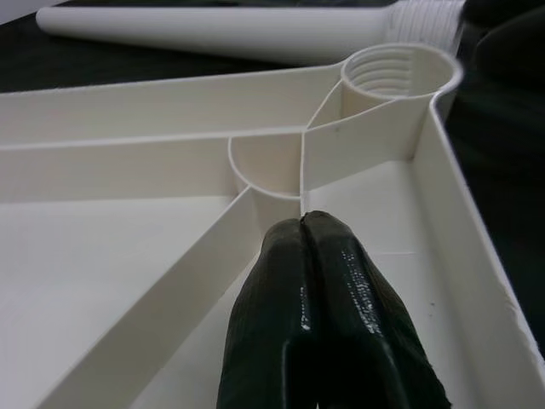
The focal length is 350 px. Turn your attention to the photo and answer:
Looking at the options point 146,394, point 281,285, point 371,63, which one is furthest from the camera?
point 371,63

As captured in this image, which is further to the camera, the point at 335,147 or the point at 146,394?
the point at 335,147

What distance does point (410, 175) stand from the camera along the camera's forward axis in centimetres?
15.5

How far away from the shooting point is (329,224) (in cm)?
7.8

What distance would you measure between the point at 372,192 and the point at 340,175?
1.7 centimetres

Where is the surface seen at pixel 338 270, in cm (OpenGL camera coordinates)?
(1.2, -1.2, -6.4)

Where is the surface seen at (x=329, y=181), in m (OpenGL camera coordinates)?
(0.025, 0.011, -0.158)

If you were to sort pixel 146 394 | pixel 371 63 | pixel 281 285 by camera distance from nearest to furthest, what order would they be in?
pixel 281 285 < pixel 146 394 < pixel 371 63

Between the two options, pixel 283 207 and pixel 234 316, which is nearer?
pixel 234 316

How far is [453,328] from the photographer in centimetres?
10.8

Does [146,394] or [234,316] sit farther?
[146,394]

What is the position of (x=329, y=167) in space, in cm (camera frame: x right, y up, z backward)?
(2.5, 1.7, -15.5)

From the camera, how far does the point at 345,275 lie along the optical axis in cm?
6.3

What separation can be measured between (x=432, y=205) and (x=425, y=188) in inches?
0.46

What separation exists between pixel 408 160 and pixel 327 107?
0.046 m

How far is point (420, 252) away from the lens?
12.3 centimetres

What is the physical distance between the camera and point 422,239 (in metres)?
0.127

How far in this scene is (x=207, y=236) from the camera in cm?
12.4

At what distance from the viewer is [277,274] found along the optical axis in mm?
64

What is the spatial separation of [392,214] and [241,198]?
6.4 cm

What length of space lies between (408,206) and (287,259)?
0.093 m

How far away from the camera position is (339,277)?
0.207 ft
